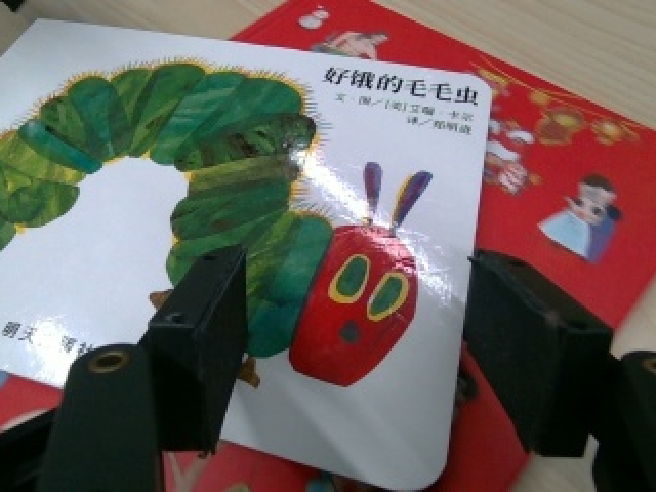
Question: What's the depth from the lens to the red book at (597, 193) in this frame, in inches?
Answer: 5.4 inches

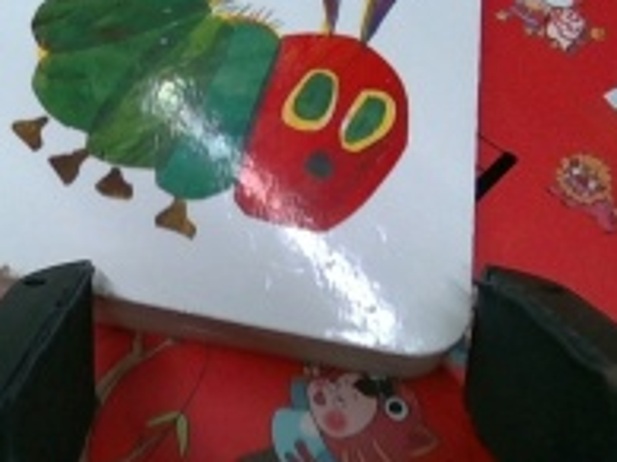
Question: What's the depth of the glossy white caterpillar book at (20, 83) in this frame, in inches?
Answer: 4.2 inches

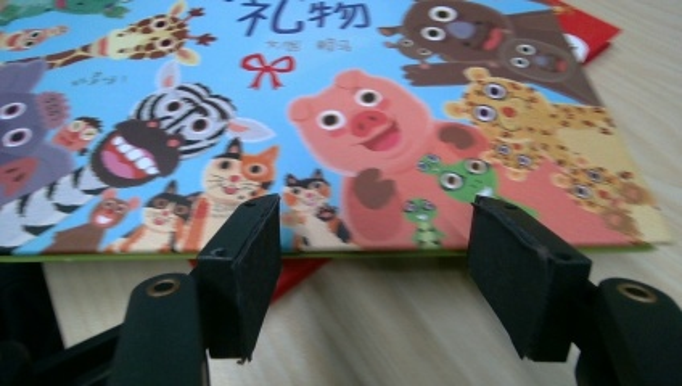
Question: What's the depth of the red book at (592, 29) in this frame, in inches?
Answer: 7.5 inches

